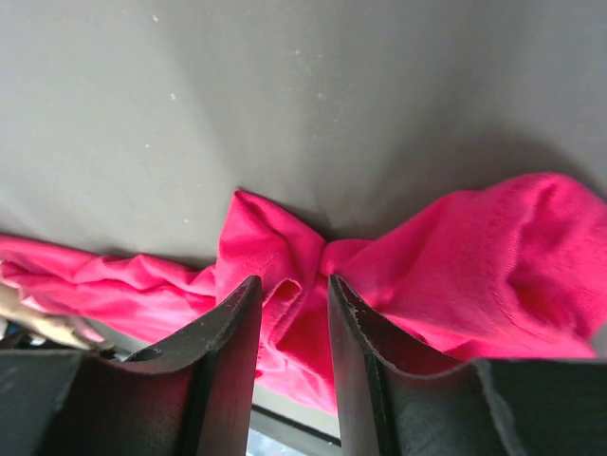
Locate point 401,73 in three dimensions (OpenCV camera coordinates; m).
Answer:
(0.025, -0.040, 0.095)

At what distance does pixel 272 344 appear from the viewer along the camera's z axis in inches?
6.34

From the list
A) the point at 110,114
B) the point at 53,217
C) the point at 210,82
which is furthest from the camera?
the point at 53,217

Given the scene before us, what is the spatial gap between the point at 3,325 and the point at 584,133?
26.20 inches

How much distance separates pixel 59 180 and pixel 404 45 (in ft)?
0.765

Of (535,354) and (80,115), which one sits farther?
(80,115)

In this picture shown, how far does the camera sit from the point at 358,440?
0.249ft

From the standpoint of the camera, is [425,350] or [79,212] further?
[79,212]

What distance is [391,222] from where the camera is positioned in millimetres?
136

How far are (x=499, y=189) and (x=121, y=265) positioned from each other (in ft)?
0.853

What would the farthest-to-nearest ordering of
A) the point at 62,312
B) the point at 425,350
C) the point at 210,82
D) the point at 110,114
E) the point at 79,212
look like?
the point at 62,312, the point at 79,212, the point at 110,114, the point at 210,82, the point at 425,350

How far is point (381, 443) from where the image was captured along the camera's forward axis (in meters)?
0.063

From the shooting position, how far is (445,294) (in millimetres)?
108

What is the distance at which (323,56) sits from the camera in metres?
0.101

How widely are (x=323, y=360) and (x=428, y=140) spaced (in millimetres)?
106

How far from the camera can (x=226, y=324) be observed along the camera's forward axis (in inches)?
3.65

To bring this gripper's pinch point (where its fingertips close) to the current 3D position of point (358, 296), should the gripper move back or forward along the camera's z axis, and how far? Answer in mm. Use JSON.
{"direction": "back", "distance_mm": 32}

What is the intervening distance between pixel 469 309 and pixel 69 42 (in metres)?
0.168

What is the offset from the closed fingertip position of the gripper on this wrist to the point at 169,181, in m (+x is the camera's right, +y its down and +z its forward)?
(-0.062, -0.044, 0.032)

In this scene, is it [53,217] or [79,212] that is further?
[53,217]

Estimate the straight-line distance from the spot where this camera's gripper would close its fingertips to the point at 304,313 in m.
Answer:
0.026

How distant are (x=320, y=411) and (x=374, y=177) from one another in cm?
32.4

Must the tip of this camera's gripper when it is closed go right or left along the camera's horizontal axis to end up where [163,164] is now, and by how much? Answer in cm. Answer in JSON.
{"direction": "left", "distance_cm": 6.2}

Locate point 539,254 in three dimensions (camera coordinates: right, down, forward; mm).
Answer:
(64, 6, 100)

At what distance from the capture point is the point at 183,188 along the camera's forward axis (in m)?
0.181

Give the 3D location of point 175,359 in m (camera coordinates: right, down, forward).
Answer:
(-0.024, 0.024, 0.069)

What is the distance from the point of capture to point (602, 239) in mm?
92
